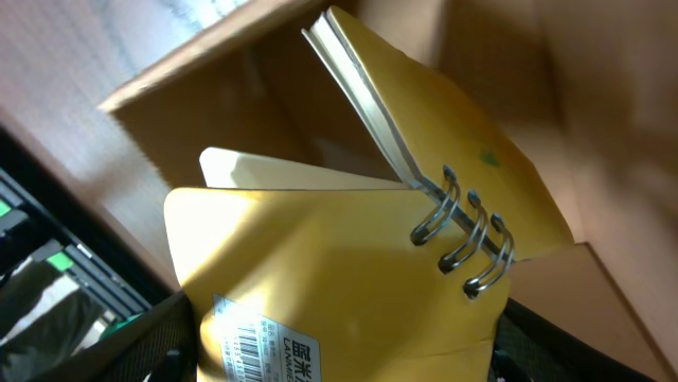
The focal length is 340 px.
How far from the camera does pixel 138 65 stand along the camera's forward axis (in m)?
0.200

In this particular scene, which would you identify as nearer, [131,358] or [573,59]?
[131,358]

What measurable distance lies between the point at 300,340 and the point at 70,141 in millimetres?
256

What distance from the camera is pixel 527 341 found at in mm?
74

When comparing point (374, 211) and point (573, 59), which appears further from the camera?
point (573, 59)

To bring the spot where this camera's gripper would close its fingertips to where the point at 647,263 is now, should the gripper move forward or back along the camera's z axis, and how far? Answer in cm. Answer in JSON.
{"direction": "forward", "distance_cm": 3.3}

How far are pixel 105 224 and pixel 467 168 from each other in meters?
0.308

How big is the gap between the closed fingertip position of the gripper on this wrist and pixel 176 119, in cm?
8.2

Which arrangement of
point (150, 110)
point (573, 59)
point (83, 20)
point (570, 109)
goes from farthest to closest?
point (83, 20), point (570, 109), point (573, 59), point (150, 110)

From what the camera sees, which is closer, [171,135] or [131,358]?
[131,358]

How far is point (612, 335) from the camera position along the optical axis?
5.82 inches

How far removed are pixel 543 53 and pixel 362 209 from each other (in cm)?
13.9

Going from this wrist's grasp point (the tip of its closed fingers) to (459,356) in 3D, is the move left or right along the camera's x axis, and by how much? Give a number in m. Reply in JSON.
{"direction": "right", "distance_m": 0.029}

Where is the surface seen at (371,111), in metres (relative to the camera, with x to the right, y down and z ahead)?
(0.008, -0.018, 0.079)

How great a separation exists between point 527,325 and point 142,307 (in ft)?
1.112

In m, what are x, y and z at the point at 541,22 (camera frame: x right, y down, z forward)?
(0.088, -0.071, 0.146)

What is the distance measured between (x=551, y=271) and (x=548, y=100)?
91mm

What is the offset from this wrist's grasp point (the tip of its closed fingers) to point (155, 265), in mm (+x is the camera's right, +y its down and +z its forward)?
(-162, 34, 213)

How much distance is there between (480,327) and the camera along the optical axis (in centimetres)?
7.7

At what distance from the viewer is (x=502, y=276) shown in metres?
0.075

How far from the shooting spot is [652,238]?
0.118 meters

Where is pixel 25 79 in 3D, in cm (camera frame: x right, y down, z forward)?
(-20.2, -7.2, 22.3)

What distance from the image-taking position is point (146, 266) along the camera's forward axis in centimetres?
31.1

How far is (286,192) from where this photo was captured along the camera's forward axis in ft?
0.238

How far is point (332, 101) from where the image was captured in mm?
186

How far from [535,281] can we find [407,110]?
0.496 feet

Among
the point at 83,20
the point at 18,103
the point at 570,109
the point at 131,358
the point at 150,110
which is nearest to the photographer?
the point at 131,358
